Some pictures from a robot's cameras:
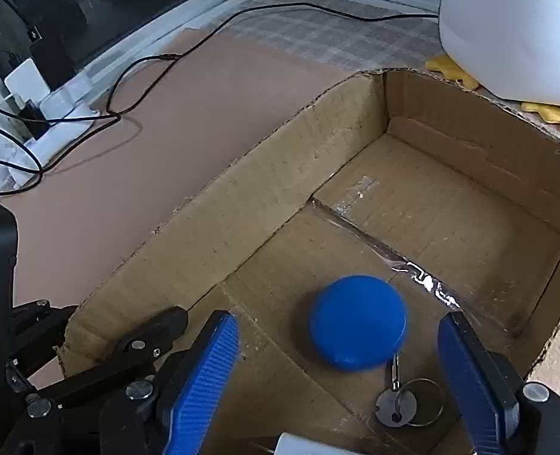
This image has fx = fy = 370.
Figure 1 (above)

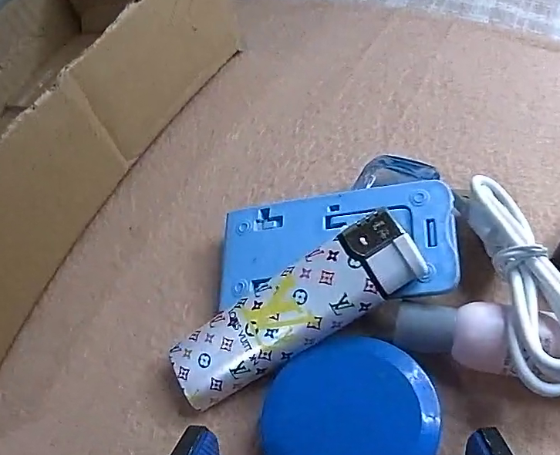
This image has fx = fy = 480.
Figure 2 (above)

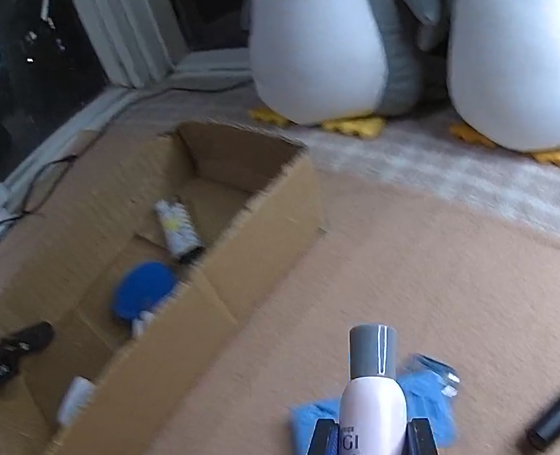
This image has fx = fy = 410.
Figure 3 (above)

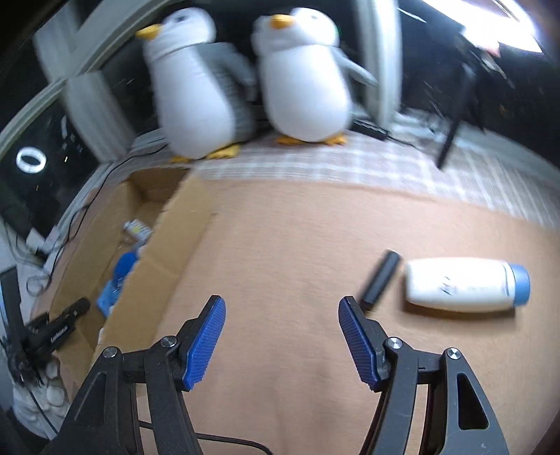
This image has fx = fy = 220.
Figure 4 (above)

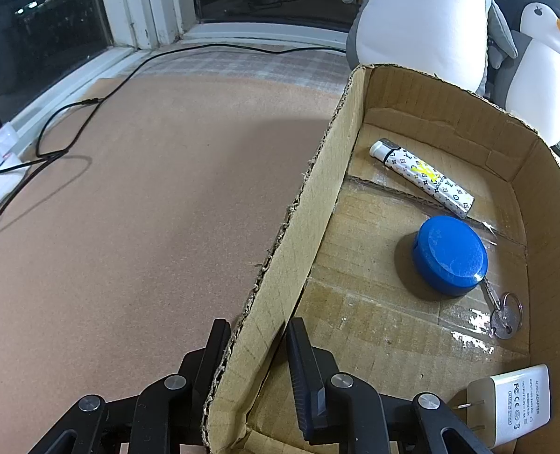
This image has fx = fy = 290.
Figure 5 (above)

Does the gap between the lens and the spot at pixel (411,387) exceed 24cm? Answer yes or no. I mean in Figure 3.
no
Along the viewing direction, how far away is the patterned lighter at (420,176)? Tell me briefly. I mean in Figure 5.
Close to 17.7cm.
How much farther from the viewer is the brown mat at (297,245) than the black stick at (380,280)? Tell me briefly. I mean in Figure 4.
By about 5.0cm.
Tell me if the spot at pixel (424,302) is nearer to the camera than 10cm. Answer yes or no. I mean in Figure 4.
no
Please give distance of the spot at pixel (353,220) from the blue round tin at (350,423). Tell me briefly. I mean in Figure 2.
Close to 6.1cm.
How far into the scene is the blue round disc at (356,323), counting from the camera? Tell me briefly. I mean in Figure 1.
Close to 18.0cm.
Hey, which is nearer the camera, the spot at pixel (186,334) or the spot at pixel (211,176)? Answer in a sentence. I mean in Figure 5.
Pretty sure it's the spot at pixel (186,334).
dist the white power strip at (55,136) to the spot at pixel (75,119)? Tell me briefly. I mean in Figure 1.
About 3.2cm, straight-line.
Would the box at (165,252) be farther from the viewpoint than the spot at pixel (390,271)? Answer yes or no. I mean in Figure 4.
yes
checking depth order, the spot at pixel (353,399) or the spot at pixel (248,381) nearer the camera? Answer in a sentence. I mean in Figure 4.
The nearer one is the spot at pixel (353,399).
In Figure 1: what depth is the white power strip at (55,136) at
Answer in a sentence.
It's about 36.5cm away.
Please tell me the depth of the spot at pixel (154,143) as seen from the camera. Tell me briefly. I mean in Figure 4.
Roughly 46.7cm from the viewpoint.
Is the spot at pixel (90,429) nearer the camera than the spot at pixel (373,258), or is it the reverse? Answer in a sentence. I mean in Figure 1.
That would be the spot at pixel (90,429).
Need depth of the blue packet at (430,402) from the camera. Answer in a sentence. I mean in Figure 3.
Its depth is about 16.2cm.
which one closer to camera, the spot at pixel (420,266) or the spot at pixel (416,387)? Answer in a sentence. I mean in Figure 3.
That's the spot at pixel (416,387).
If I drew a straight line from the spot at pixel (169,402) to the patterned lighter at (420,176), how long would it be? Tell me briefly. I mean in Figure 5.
Straight line: 18.9cm.
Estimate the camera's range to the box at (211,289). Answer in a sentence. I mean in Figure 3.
I'd estimate 21.8cm.
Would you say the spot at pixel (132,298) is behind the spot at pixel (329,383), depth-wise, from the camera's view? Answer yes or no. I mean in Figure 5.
yes
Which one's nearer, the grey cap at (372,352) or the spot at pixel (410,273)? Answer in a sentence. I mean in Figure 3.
That would be the grey cap at (372,352).
